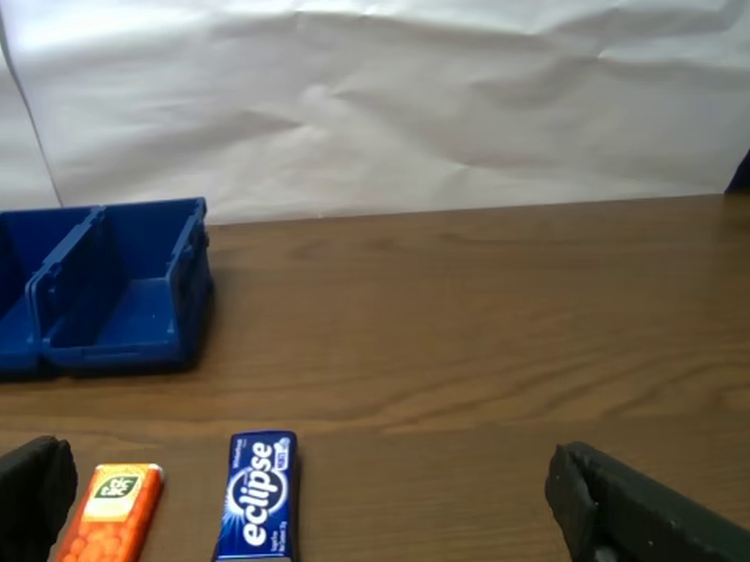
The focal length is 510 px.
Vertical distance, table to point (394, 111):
4.9 inches
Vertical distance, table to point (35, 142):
4.5 inches
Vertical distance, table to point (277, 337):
0.0 inches
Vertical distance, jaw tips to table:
6.6 inches
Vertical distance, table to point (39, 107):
5.9 inches
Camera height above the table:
9.6 inches
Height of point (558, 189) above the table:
0.9 inches
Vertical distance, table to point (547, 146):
3.0 inches
